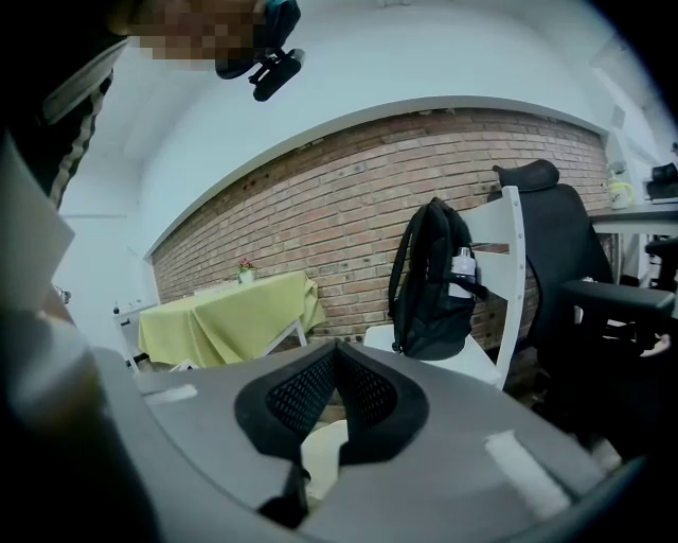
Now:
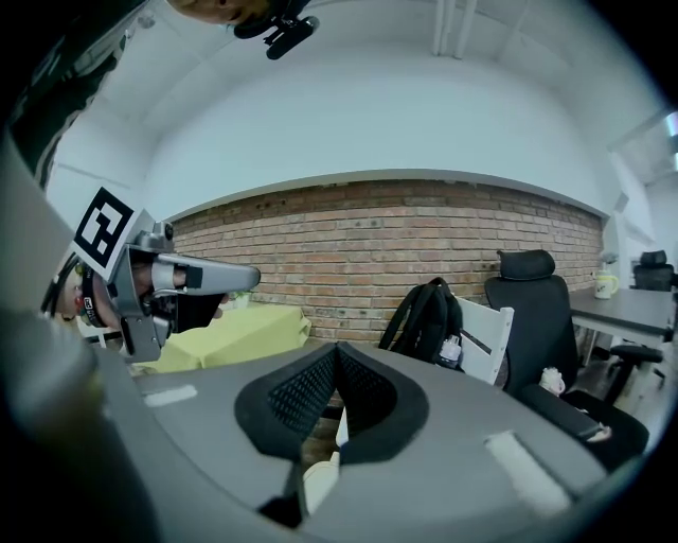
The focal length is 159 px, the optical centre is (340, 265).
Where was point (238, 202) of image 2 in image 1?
[226, 189]
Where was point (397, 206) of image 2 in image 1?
[377, 146]
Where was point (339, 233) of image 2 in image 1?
[325, 188]
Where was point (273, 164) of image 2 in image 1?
[249, 142]
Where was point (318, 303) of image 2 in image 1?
[319, 262]
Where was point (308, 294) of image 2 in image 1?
[308, 255]
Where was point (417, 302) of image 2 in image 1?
[415, 224]
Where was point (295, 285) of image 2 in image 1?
[293, 250]
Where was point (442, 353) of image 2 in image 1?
[454, 269]
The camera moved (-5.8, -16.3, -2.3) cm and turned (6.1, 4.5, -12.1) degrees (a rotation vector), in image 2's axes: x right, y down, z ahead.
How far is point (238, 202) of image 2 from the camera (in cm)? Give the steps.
In image 1: (226, 189)
Lens distortion: too large to triangulate
Estimated depth ≈ 98.8 cm
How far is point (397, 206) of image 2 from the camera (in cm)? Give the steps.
In image 1: (377, 146)
Lens distortion: too large to triangulate
Estimated depth ≈ 78.3 cm
